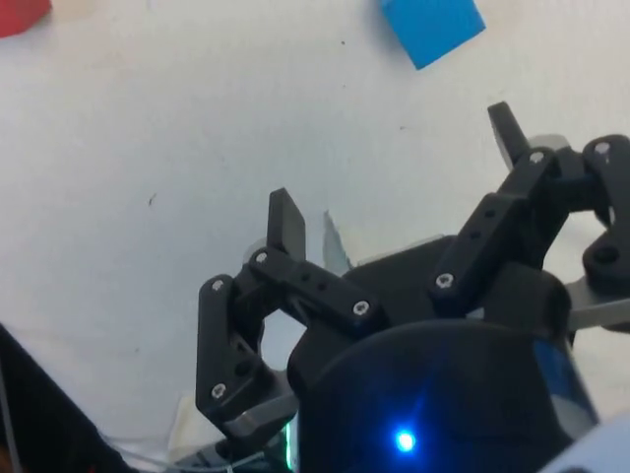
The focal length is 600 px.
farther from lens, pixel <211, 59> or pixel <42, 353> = Pixel <42, 353>.
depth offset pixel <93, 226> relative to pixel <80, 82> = 0.092 meters.
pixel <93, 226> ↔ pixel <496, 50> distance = 0.374 meters.
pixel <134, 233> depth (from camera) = 0.555 meters.
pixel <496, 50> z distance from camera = 0.436 meters.
